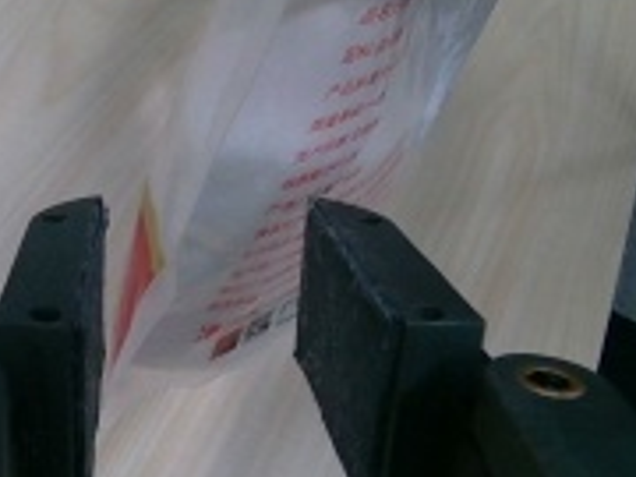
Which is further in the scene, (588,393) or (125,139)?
(125,139)

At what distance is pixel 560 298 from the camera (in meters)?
0.337

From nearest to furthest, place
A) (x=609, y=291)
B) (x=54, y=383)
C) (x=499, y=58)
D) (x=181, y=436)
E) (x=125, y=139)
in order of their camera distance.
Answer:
(x=54, y=383)
(x=181, y=436)
(x=125, y=139)
(x=609, y=291)
(x=499, y=58)

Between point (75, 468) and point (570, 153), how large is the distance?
34.1 cm

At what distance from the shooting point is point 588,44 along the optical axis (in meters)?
0.436

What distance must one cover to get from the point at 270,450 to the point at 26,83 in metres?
0.180

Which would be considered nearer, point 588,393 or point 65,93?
point 588,393

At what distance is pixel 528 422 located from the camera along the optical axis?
7.1 centimetres

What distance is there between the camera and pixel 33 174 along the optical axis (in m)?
0.286

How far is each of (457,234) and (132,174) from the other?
0.450 ft

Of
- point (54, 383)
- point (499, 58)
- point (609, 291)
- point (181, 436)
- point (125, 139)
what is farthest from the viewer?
point (499, 58)

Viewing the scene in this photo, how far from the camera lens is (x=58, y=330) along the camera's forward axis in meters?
0.075

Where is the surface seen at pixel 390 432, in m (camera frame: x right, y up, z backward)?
(0.007, -0.021, -0.084)

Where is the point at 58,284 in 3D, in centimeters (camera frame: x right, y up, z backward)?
(-3.0, -0.5, -8.4)

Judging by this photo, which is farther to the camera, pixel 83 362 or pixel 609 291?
pixel 609 291

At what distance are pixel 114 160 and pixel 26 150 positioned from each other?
0.035m

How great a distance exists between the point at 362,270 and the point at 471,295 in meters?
0.239

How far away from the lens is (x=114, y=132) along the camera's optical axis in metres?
0.309

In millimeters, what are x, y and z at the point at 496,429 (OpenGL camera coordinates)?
(16, -17, -74)

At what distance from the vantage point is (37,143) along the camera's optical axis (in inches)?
11.57

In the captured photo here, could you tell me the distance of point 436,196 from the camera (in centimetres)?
34.5

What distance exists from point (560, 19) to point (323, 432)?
277 mm

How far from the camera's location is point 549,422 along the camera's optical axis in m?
0.072
